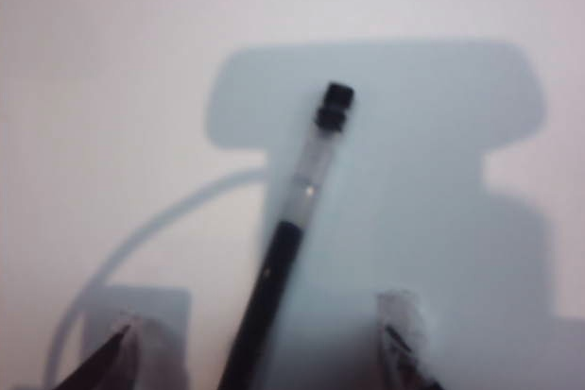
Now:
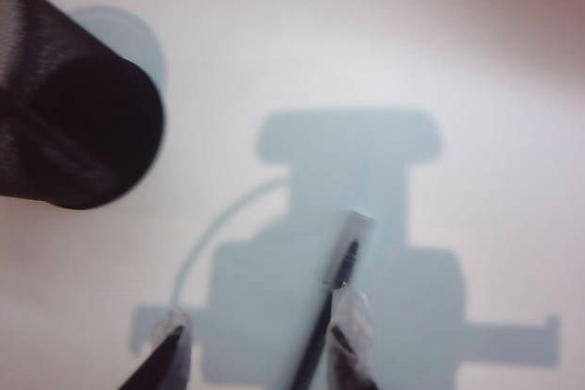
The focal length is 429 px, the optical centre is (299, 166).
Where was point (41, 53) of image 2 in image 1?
out of view
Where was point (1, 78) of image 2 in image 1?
out of view
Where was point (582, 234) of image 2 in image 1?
out of view
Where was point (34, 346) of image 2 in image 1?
out of view
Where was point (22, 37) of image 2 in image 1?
out of view
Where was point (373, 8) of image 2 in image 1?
out of view
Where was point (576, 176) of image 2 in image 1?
out of view
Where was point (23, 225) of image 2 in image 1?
out of view
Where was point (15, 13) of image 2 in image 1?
out of view
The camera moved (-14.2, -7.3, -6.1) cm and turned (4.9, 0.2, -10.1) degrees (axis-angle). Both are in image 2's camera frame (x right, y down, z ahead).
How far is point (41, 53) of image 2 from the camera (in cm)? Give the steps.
Same point in image 1: out of view, so can't triangulate
Depth by eye ≈ 13.6 cm
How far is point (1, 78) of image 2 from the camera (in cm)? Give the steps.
Same point in image 1: out of view, so can't triangulate
Depth by eye ≈ 12.9 cm
